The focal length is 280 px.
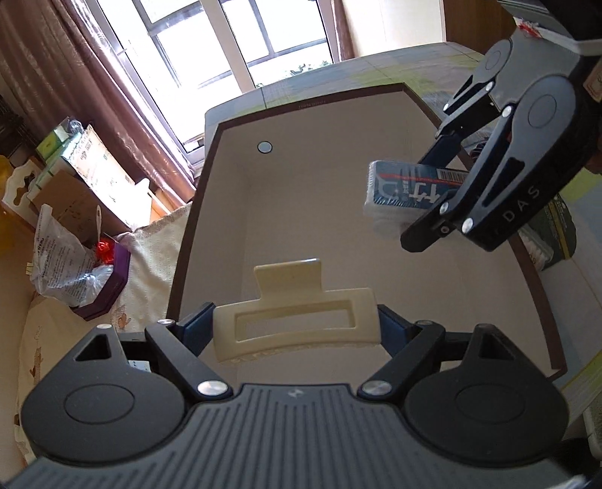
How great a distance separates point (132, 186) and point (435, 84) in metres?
1.32

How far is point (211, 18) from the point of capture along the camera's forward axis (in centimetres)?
118.6

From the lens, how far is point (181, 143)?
179.6cm

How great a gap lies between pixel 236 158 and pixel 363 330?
0.31 meters

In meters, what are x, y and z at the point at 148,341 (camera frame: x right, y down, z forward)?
(-0.051, 0.035, 0.084)

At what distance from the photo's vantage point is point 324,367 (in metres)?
0.23

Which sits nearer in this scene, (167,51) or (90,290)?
(90,290)

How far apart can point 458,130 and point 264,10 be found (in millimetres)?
3063

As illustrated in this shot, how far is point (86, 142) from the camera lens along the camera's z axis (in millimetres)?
874

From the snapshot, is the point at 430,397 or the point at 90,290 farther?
the point at 90,290

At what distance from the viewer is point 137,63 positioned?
1.32 metres

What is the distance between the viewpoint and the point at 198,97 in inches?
66.43

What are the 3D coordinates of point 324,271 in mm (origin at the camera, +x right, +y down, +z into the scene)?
(32, 34, 304)

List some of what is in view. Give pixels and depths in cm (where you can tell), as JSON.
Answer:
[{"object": "pack", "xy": [409, 192], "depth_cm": 17.0}, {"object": "hair clip", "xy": [297, 320]}, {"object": "brown box", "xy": [409, 94], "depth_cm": 28.6}, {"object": "green packet", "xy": [560, 233]}]

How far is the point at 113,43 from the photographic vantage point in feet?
3.52

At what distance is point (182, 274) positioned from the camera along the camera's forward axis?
0.21m

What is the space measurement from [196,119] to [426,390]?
2.10m

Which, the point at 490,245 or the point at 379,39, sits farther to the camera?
the point at 379,39
